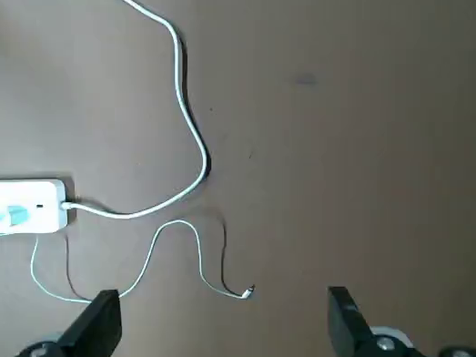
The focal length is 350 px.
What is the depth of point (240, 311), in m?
0.625
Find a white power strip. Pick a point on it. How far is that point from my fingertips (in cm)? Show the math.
Where the fingertips would meet: at (227, 290), depth ≈ 15.6 cm
White power strip: at (14, 206), depth ≈ 58.5 cm
Ahead = object depth - fingertip depth = 58.5 - 15.6 = 42.9 cm
Right of the fingertips ≈ -38.1 cm
Down from the fingertips ≈ 1.1 cm
Distance = √(ahead² + right² + down²) = √(42.9² + (-38.1)² + 1.1²) = 57.4 cm
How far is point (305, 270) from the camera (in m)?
0.613
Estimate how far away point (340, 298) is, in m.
0.127
